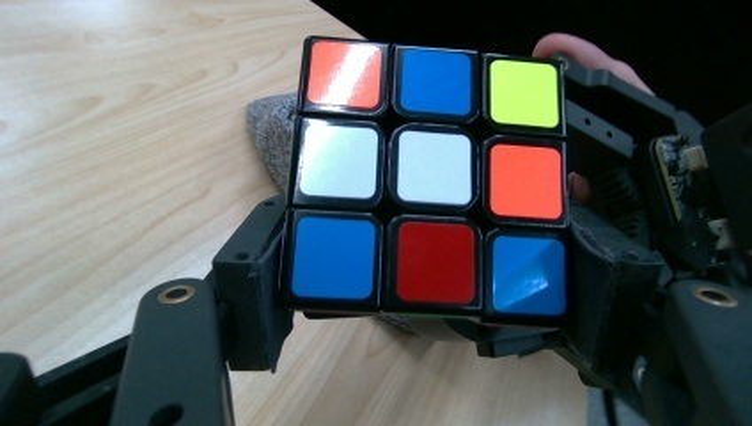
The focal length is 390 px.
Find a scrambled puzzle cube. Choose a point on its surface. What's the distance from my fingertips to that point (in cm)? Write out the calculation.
Where the fingertips would meet: pixel (410, 235), depth ≈ 11.2 cm
Scrambled puzzle cube: pixel (426, 226), depth ≈ 8.5 cm
Ahead = object depth − fingertip depth = 8.5 − 11.2 = -2.7 cm
Right of the fingertips ≈ 0.1 cm
Down from the fingertips ≈ -0.4 cm
Straight-line distance = √(ahead² + right² + down²) = √((-2.7)² + 0.1² + (-0.4)²) = 2.7 cm
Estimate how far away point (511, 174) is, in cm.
8.5
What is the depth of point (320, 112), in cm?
8.6
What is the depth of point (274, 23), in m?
0.403
